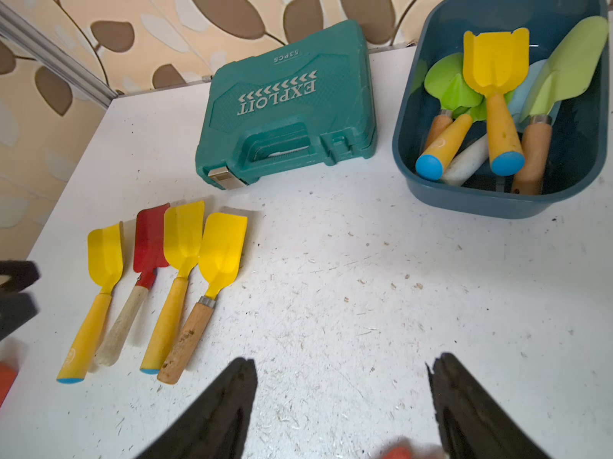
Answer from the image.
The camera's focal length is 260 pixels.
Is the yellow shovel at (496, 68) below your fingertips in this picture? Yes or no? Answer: No.
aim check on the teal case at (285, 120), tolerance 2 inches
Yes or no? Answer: No.
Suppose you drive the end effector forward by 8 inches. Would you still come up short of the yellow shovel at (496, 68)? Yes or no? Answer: Yes.
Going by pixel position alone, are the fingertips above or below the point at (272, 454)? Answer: Above.
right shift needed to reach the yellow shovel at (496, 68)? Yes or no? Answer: Yes.
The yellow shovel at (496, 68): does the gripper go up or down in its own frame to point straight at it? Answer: up
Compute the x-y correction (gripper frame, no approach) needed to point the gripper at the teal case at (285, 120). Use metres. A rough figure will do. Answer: left 0.07; up 0.05
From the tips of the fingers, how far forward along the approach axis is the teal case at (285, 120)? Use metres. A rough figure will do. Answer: 0.28
